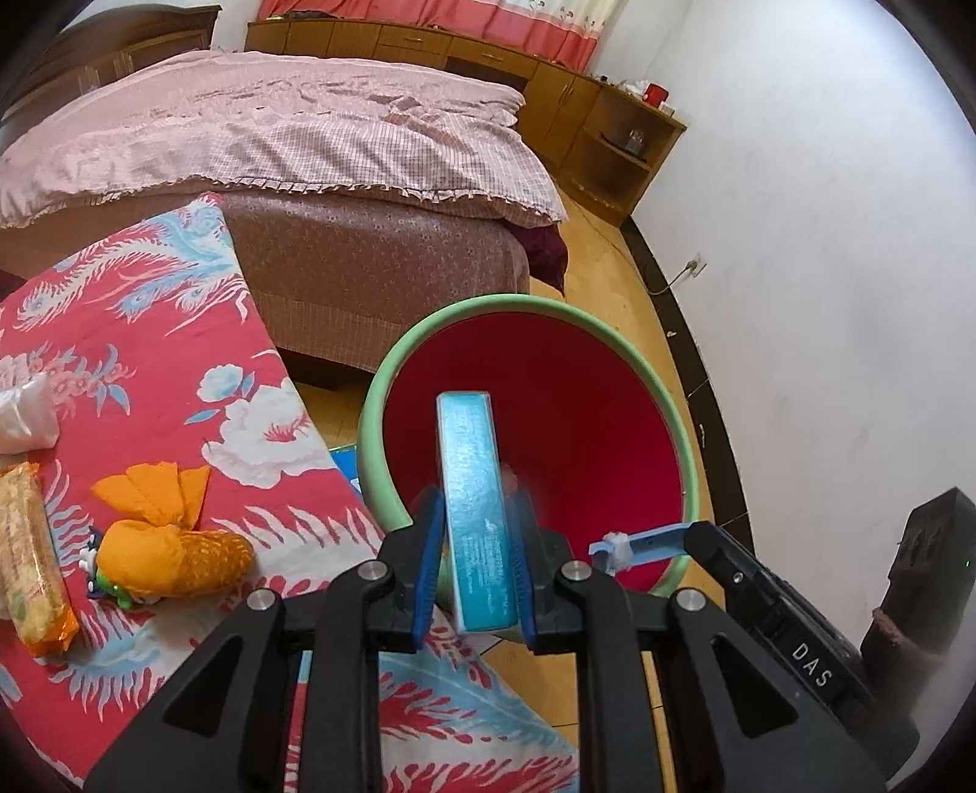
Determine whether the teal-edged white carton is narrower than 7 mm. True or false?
false

